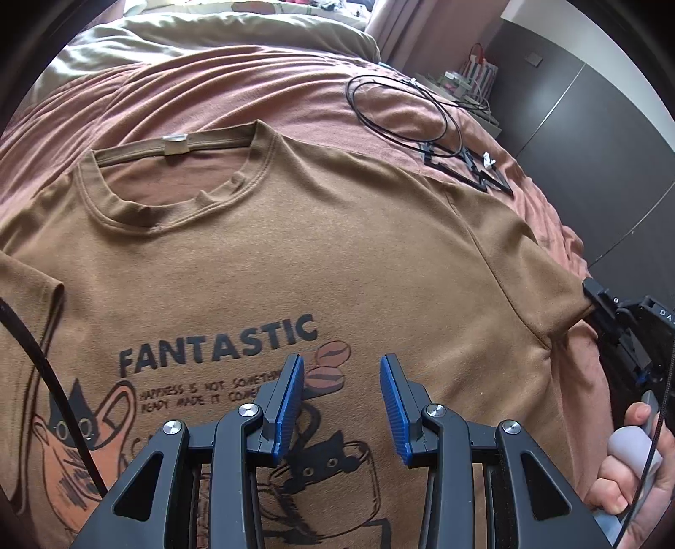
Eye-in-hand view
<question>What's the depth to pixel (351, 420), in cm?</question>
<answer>The depth of pixel (351, 420) is 12 centimeters.</answer>
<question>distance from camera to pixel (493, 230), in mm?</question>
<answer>The estimated depth of pixel (493, 230) from the camera is 235 millimeters.</answer>
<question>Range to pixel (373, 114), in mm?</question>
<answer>The z-distance from the camera to pixel (373, 114) is 307 millimeters.</answer>
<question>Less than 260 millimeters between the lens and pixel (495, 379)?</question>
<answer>yes</answer>
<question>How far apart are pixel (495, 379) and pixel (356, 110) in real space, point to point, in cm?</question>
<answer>The real-world distance between pixel (495, 379) and pixel (356, 110) is approximately 35 centimeters.</answer>
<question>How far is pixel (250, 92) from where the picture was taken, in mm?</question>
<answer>From the lens, pixel (250, 92) is about 240 millimeters away.</answer>
